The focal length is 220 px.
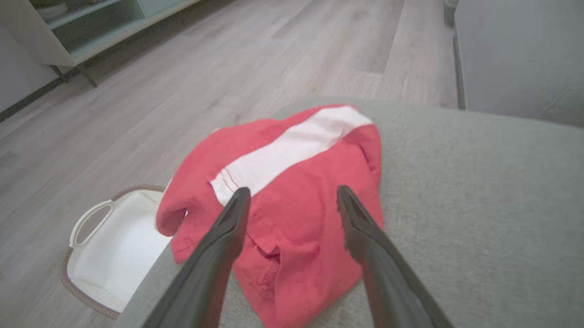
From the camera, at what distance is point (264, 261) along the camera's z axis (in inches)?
5.86

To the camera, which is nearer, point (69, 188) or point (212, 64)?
point (69, 188)

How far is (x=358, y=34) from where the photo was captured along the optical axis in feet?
4.301

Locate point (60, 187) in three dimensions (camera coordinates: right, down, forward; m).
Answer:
(-0.873, 0.052, 0.799)

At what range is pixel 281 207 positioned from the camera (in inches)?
6.40

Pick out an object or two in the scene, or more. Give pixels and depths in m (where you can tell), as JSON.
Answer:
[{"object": "white basket", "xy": [122, 250]}, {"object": "pale cabinet", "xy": [105, 27], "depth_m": 1.319}, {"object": "wooden floor", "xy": [255, 59], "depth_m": 1.265}, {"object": "garment", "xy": [292, 218], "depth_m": 0.158}]

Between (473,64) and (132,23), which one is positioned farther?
(132,23)

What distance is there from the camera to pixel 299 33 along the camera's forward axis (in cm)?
142.8

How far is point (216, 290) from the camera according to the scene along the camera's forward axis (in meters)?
0.068

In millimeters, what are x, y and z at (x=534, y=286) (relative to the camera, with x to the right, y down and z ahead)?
(148, 70, 127)

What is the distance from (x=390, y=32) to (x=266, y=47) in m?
0.738

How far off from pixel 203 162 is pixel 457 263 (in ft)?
0.743

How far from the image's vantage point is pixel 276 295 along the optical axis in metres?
0.136

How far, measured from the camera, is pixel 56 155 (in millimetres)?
941

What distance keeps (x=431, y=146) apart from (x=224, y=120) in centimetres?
84.1

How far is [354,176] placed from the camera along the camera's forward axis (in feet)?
0.579

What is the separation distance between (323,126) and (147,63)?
1.734m

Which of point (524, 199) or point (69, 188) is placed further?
point (69, 188)
